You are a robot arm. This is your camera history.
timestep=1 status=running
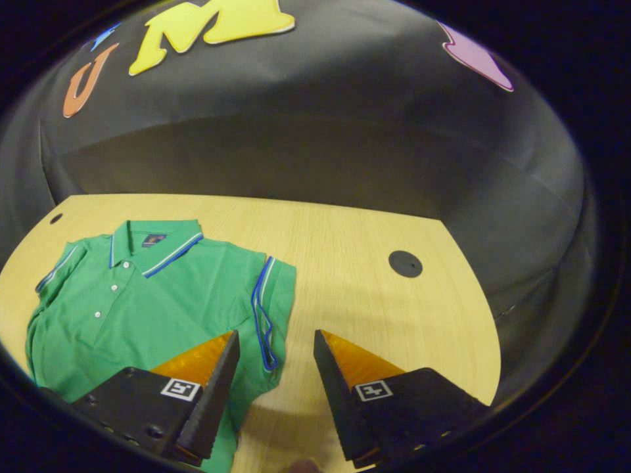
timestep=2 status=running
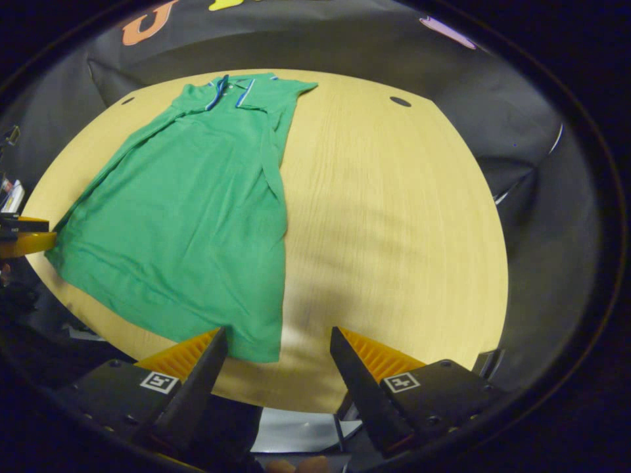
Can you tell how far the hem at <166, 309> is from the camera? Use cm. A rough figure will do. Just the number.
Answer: 14
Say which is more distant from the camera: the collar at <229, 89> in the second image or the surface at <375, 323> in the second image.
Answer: collar at <229, 89> in the second image
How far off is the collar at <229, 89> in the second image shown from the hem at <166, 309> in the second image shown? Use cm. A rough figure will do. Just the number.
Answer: 48
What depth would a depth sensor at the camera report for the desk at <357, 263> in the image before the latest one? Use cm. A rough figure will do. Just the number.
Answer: 27
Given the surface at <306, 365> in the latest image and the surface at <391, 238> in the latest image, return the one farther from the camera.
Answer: surface at <391, 238> in the latest image
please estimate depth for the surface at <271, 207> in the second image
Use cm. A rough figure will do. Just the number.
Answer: 20
